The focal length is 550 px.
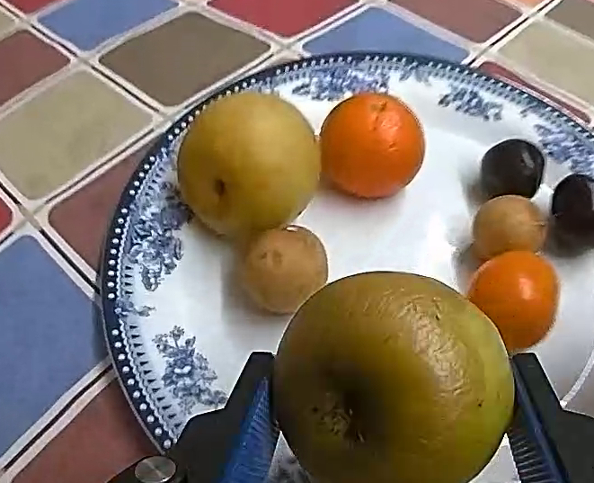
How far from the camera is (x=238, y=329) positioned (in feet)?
0.571

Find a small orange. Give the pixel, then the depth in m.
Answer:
(513,299), 0.155 m

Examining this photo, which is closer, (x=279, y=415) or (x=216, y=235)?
(x=279, y=415)

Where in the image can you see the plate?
[146,235]

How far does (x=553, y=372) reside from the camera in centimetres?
16.7

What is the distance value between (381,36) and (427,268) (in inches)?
6.08

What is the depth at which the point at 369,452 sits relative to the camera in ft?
0.292

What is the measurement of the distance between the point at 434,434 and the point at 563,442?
0.022 metres

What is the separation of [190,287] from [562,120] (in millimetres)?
179

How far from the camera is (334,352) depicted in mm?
93

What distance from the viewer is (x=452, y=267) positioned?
7.59 inches

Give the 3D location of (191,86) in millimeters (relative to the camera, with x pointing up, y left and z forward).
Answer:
(73, 52, 255)

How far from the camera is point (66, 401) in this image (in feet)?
0.532

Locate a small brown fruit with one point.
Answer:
[282,269]

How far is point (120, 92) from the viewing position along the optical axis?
0.826ft

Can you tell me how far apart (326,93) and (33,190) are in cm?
13.4

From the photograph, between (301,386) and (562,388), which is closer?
(301,386)

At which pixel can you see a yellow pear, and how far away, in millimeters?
(248, 163), 169 millimeters

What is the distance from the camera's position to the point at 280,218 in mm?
179

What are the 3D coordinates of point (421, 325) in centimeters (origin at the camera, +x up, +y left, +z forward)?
(-1.4, -2.1, 9.3)

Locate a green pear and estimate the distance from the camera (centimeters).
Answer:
(395, 390), 8.7 centimeters

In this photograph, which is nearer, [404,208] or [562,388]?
[562,388]
